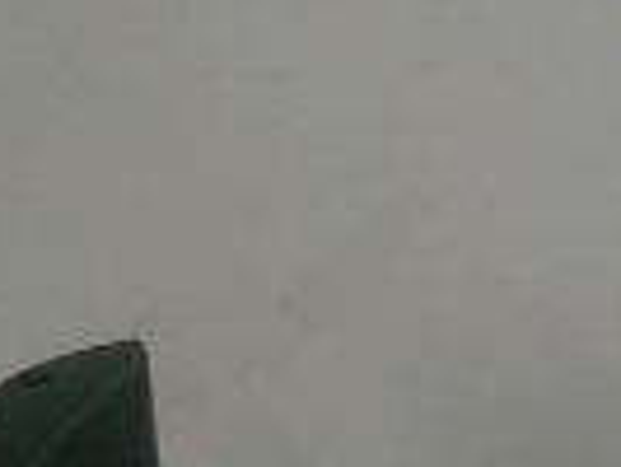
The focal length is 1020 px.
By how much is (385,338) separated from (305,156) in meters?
0.048

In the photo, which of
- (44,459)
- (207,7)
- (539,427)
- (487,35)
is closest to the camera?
(44,459)

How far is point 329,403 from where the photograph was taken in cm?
14.7

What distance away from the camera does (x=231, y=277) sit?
17.1cm

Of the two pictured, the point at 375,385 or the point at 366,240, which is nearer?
the point at 375,385

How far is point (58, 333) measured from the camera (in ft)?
0.549

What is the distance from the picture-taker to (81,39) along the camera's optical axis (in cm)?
23.1

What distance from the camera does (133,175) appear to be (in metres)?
0.195

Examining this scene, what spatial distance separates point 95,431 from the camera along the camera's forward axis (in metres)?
0.078

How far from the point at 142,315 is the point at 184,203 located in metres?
0.027

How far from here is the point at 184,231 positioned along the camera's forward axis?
0.181 metres

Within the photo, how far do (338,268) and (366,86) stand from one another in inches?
1.97

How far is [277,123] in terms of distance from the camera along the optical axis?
7.82 inches

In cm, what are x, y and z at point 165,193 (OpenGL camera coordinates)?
(-2.5, 0.7, -18.9)

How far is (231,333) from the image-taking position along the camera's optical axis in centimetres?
16.1

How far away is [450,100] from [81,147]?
0.070 m

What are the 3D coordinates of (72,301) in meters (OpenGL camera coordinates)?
(-0.038, -0.011, -0.172)

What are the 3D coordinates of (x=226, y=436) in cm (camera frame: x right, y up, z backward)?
(-1.2, -2.9, -14.6)

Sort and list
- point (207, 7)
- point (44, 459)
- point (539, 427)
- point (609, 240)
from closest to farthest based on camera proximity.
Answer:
1. point (44, 459)
2. point (539, 427)
3. point (609, 240)
4. point (207, 7)

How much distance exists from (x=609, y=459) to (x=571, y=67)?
0.300 feet

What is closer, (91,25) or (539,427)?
(539,427)

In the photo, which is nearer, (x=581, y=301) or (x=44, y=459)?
(x=44, y=459)

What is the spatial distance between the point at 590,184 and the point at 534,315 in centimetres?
3.2
